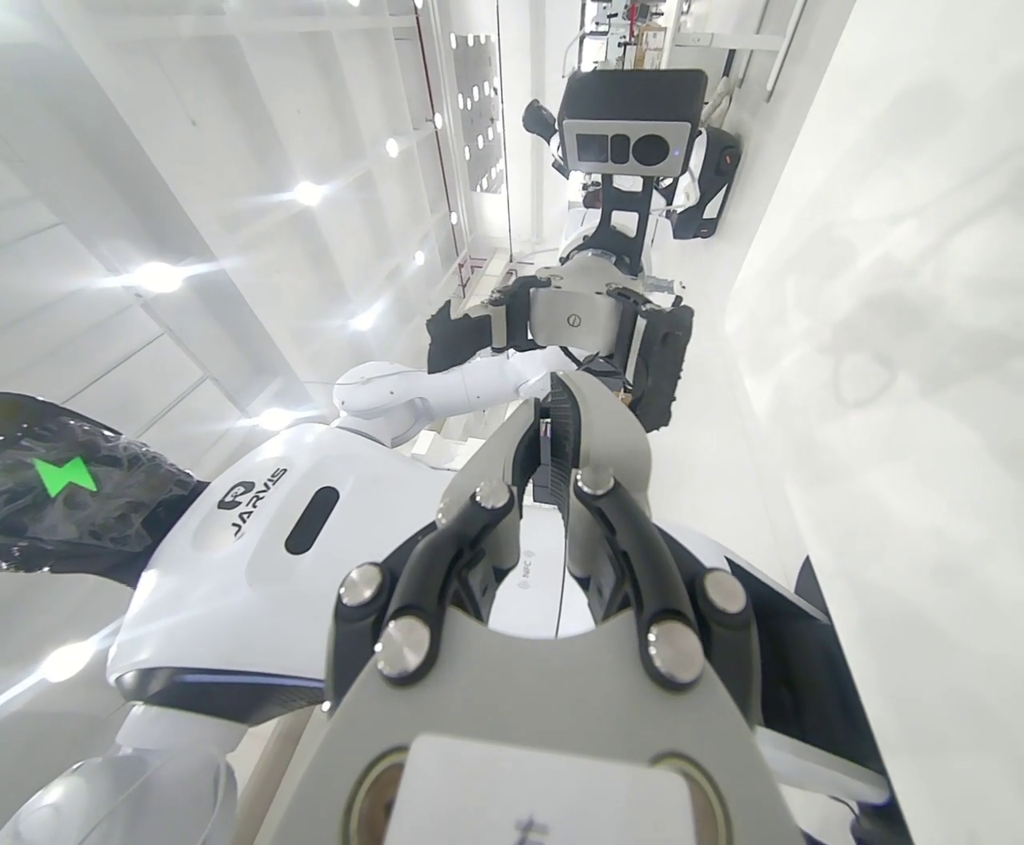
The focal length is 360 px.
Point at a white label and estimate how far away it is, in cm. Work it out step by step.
Pixel: (464, 790)
Edge pixels: (399, 789), (688, 789)
Size in the image = 688 - 399 = 289 px
Actual size ≈ 3.7 cm
Depth = focal length · actual size / size in the image = 360 · 3.7 / 289 = 4.6 cm
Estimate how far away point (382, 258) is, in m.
5.351
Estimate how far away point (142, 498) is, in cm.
41.0
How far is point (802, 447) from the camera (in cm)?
34.4
